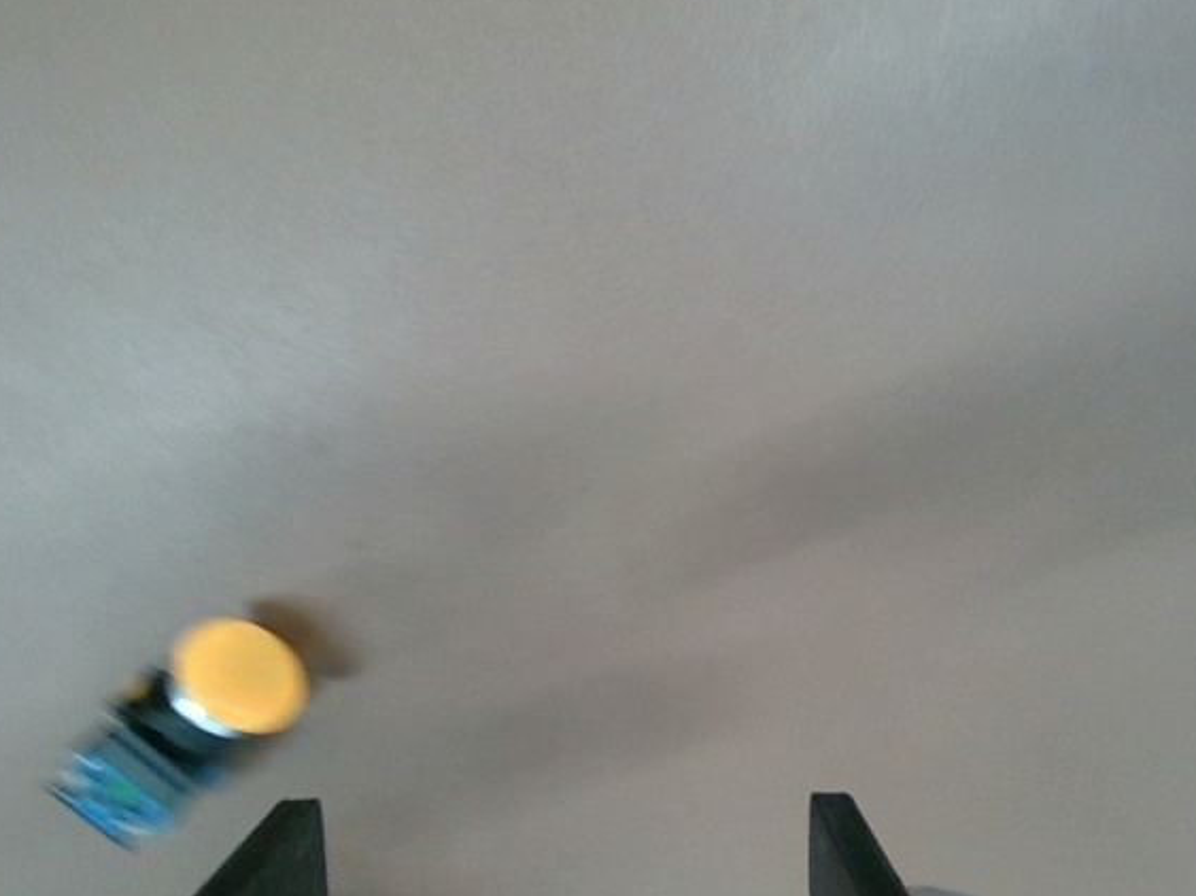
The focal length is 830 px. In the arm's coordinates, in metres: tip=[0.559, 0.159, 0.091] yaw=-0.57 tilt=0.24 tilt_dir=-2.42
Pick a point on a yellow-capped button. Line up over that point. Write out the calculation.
Yellow-capped button: pixel (236, 676)
Where the gripper would land: (610, 603)
Gap right in the image ≈ -0.110 m
Gap up in the image ≈ -0.014 m
Image right, in the arm's axes = (cos(yaw), sin(yaw)) = (cos(-0.57), sin(-0.57)) = (0.842, -0.540)
Image up, in the arm's axes = (-sin(yaw), cos(yaw)) = (0.540, 0.842)
Move = gap right × image right + gap up × image up = -0.110 × (0.842, -0.540) + (-0.014) × (0.540, 0.842) = (-0.100, 0.048) m
Goal = tip + move = (0.559, 0.159) + (-0.100, 0.048) = (0.459, 0.207) m
Length of the move = √((-0.100)² + 0.048²) = 0.111 m
Lined up to begin with (within 0.02 m)? 0.111 ≥ 0.02, so no
